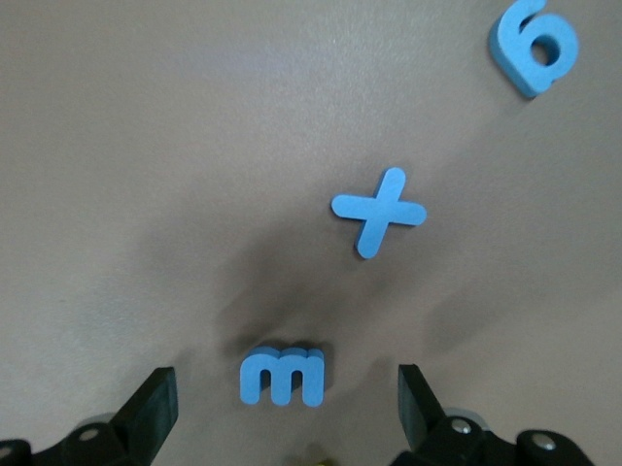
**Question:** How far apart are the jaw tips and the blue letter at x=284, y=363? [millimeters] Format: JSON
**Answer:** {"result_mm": 5}

